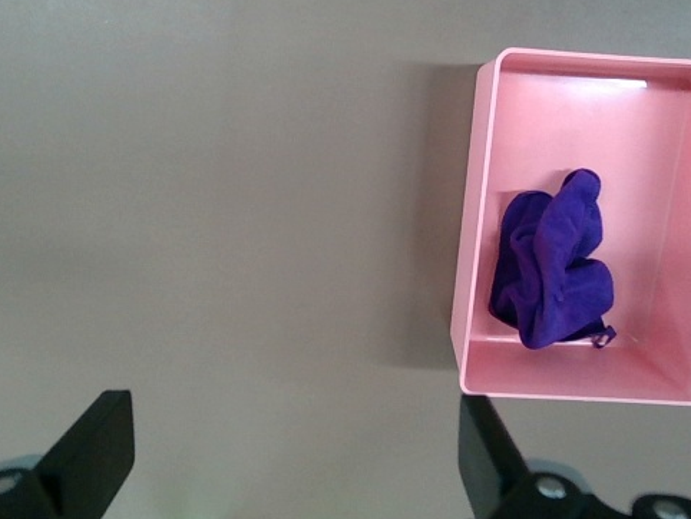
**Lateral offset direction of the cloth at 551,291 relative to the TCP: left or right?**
Right

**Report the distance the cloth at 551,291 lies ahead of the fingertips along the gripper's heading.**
Around 36cm

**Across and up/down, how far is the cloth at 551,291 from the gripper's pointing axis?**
Right: 22cm; down: 7cm

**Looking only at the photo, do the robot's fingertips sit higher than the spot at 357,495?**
Yes

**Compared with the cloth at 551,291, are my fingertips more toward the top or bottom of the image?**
Bottom

